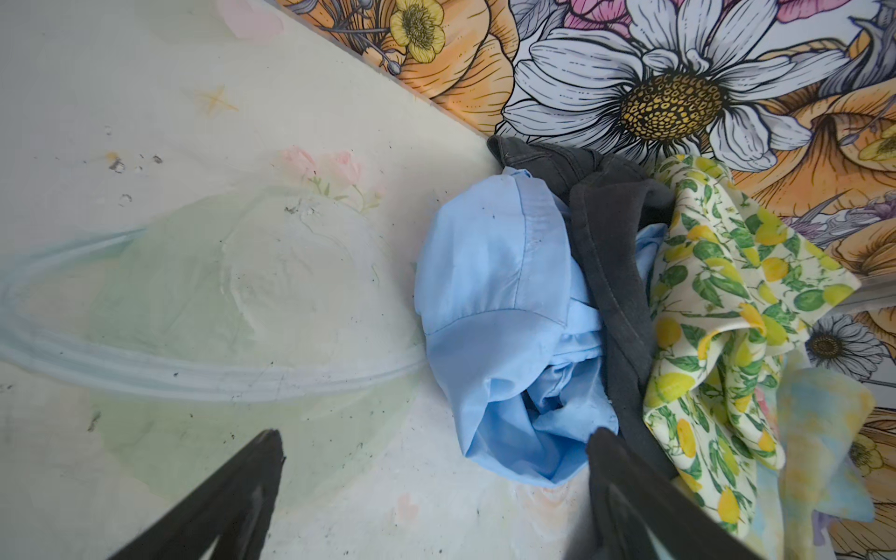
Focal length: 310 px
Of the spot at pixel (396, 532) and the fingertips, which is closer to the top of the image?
the fingertips
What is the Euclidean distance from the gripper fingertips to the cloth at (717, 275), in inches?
9 in
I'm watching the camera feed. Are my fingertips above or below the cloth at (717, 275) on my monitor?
below
